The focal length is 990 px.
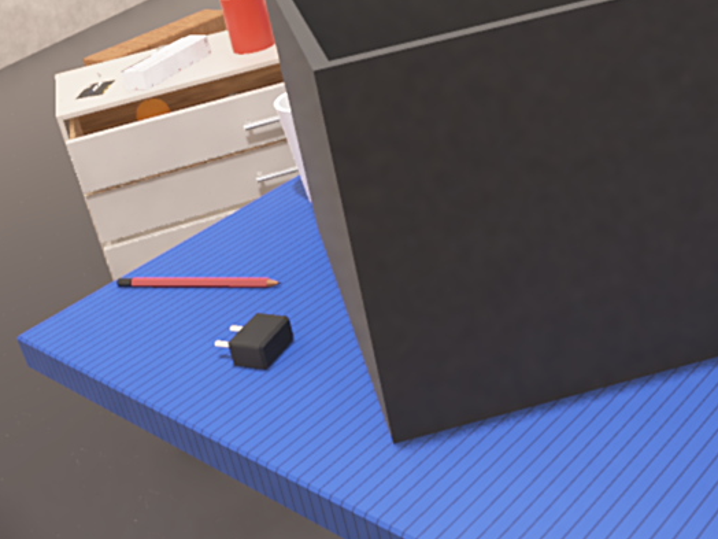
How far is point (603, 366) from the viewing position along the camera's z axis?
22.15 inches

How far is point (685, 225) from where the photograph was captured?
0.531m

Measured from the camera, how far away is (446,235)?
507 millimetres

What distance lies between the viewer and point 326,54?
75.1 centimetres

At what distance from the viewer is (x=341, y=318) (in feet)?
2.264

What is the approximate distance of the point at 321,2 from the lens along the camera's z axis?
73.3 cm

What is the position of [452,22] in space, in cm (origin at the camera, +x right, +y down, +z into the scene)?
(7.2, -18.9, 75.8)

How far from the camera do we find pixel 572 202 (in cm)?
51.2

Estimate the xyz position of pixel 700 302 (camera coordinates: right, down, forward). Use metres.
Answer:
(0.191, 0.018, 0.555)

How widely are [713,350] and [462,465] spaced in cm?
16.4

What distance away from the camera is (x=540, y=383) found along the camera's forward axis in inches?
22.04

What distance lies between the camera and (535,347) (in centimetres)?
54.8

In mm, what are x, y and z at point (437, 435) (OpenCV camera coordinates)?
(44, 93, 560)
